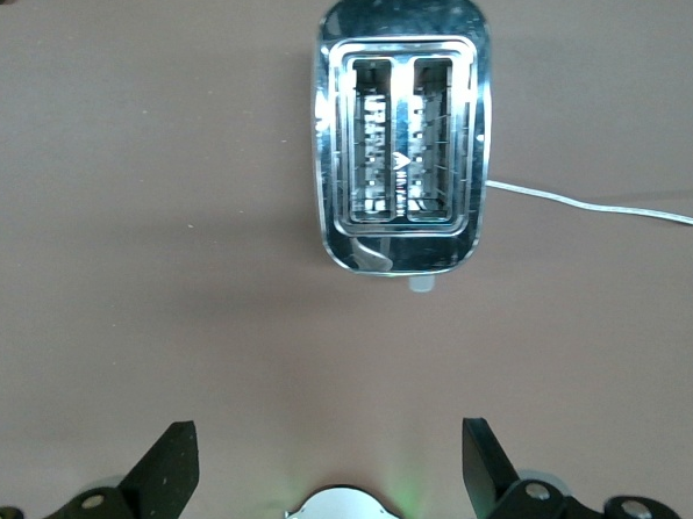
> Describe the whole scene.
A two-slot toaster with a shiny chrome top sits on a plain greyish-brown surface, seen from above, with a pale cord running off to the right. Its slots look empty. Two black gripper fingers and a rounded white part show along the bottom edge of the photo.
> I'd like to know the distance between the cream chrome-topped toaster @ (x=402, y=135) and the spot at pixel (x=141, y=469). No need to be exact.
The cream chrome-topped toaster @ (x=402, y=135) and the spot at pixel (x=141, y=469) sit about 334 mm from each other.
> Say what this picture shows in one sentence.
The picture shows a shiny two-slot toaster from above on a plain surface, with a robot gripper's black fingers at the bottom edge.
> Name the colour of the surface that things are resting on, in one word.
Brown
